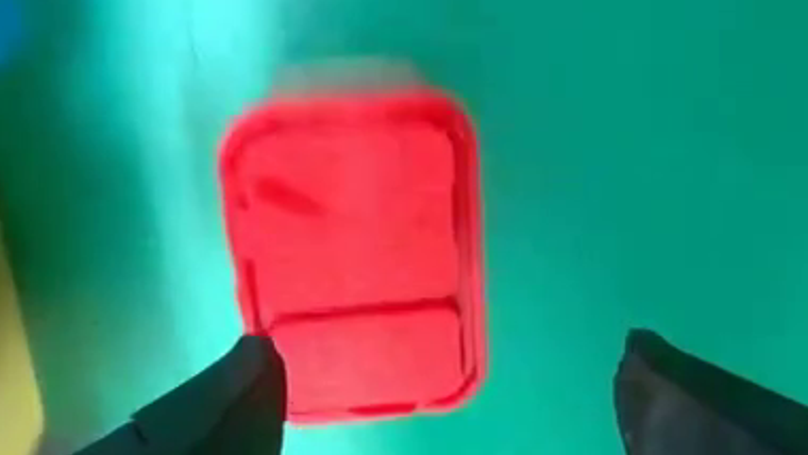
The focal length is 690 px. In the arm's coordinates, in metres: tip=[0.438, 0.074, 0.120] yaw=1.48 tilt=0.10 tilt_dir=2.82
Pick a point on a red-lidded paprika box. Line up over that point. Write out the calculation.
Red-lidded paprika box: pixel (351, 264)
Going straight down, the gripper lands at: (433, 310)
Error right in the image ≈ -0.016 m
Error up in the image ≈ 0.010 m
Image right, in the arm's axes = (cos(yaw), sin(yaw)) = (cos(1.48), sin(1.48)) = (0.091, 0.996)
Image up, in the arm's axes = (-sin(yaw), cos(yaw)) = (-0.996, 0.091)
Move = error right · image right + error up · image up = -0.016 · (0.091, 0.996) + 0.010 · (-0.996, 0.091) = (-0.011, -0.015) m
Goal = tip + move = (0.438, 0.074) + (-0.011, -0.015) = (0.427, 0.059) m
Distance to move = √((-0.011)² + (-0.015)²) = 0.019 m
Lined up to begin with (within 0.02 m)? 0.019 < 0.02, so yes
